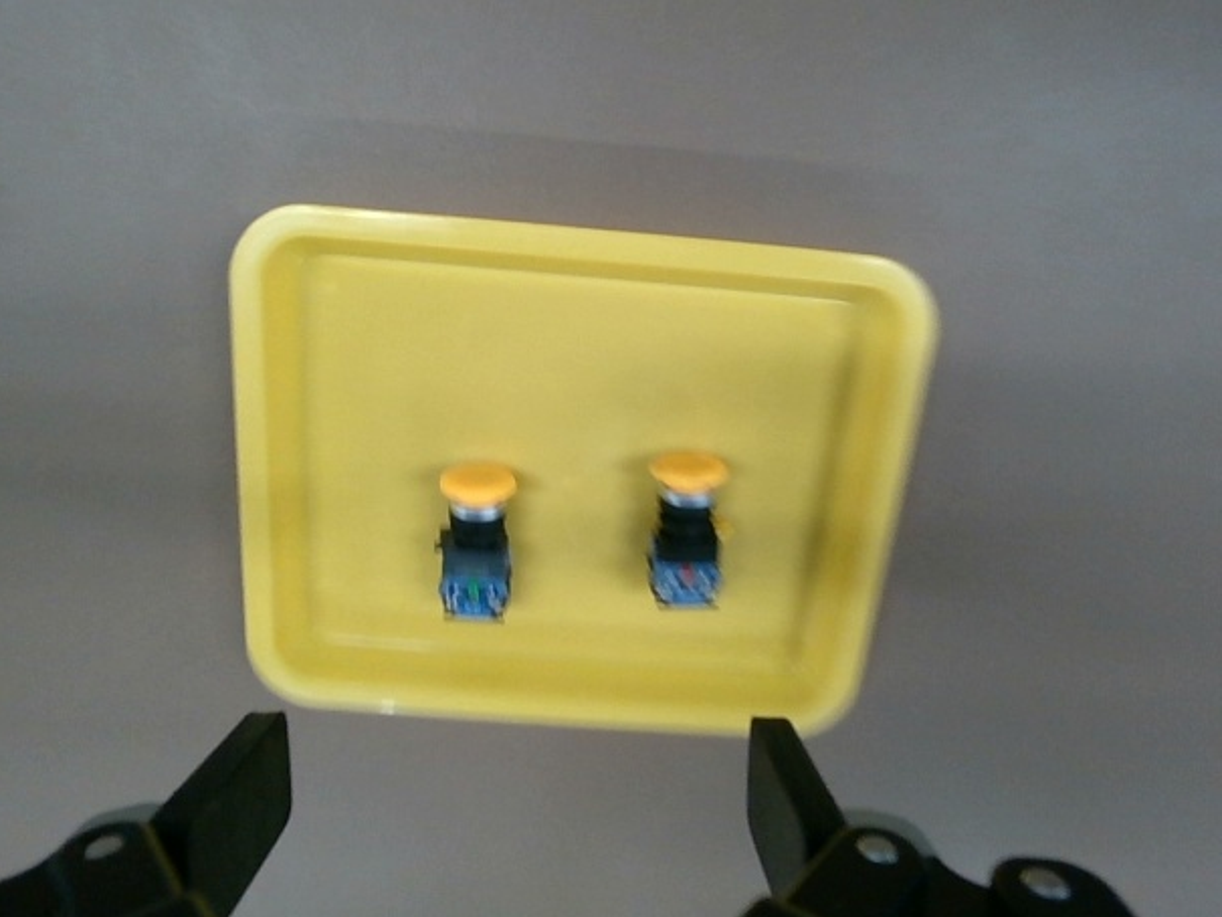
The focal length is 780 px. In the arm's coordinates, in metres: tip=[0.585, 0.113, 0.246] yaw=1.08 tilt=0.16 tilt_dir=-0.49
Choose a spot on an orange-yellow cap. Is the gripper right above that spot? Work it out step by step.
Orange-yellow cap: at (475, 483)
Where the gripper would land: (554, 435)
Error right in the picture ≈ -0.040 m
Error up in the picture ≈ -0.020 m
Picture right, in the arm's axes = (cos(yaw), sin(yaw)) = (cos(1.08), sin(1.08)) = (0.471, 0.882)
Picture up, in the arm's axes = (-sin(yaw), cos(yaw)) = (-0.882, 0.471)
Move = error right × picture right + error up × picture up = -0.040 × (0.471, 0.882) + (-0.020) × (-0.882, 0.471) = (-0.001, -0.045) m
New position = tip + move = (0.585, 0.113) + (-0.001, -0.045) = (0.584, 0.068) m
Length of the move = √((-0.001)² + (-0.045)²) = 0.045 m
Lined up (within 0.02 m)? 0.045 ≥ 0.02, so no
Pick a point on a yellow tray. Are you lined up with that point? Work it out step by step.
Yellow tray: at (411, 346)
Where the gripper would land: (554, 435)
Error right in the picture ≈ -0.071 m
Error up in the picture ≈ 0.048 m
Picture right, in the arm's axes = (cos(yaw), sin(yaw)) = (cos(1.08), sin(1.08)) = (0.471, 0.882)
Picture up, in the arm's axes = (-sin(yaw), cos(yaw)) = (-0.882, 0.471)
Move = error right × picture right + error up × picture up = -0.071 × (0.471, 0.882) + 0.048 × (-0.882, 0.471) = (-0.076, -0.040) m
New position = tip + move = (0.585, 0.113) + (-0.076, -0.040) = (0.509, 0.073) m
Length of the move = √((-0.076)² + (-0.040)²) = 0.086 m
Lined up (within 0.02 m)? 0.086 ≥ 0.02, so no
